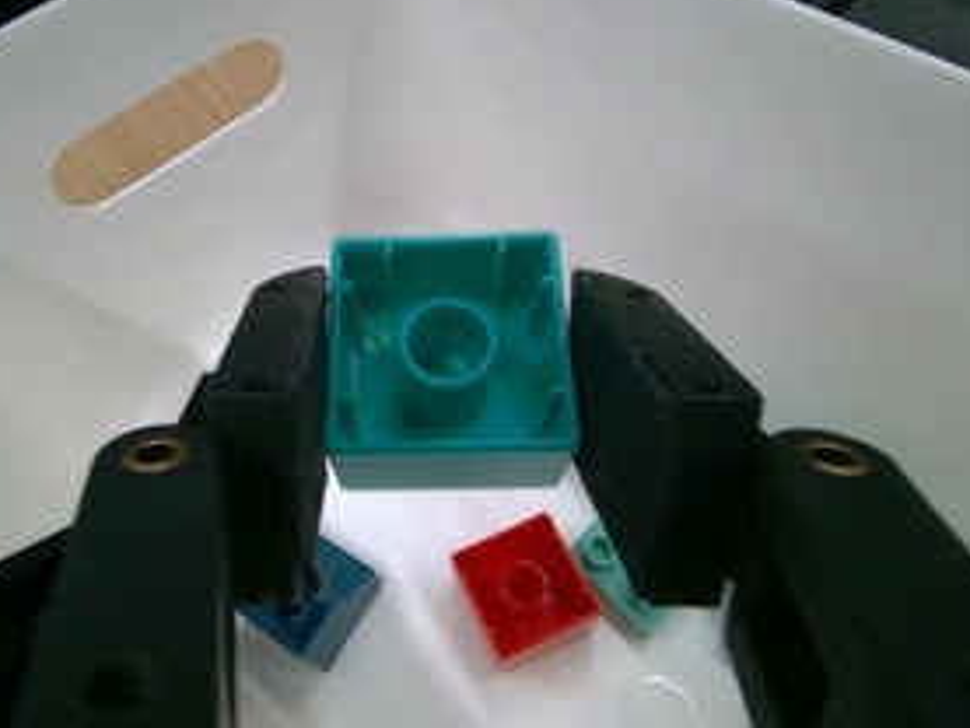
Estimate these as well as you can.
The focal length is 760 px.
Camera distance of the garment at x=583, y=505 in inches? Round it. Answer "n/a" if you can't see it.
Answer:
n/a
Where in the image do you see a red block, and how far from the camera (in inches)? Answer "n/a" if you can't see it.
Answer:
x=523, y=582, 8 inches
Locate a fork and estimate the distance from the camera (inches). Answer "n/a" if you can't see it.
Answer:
n/a
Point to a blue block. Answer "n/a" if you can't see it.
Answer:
x=327, y=607
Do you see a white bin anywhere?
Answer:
Yep.
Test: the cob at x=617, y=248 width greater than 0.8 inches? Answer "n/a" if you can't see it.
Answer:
n/a
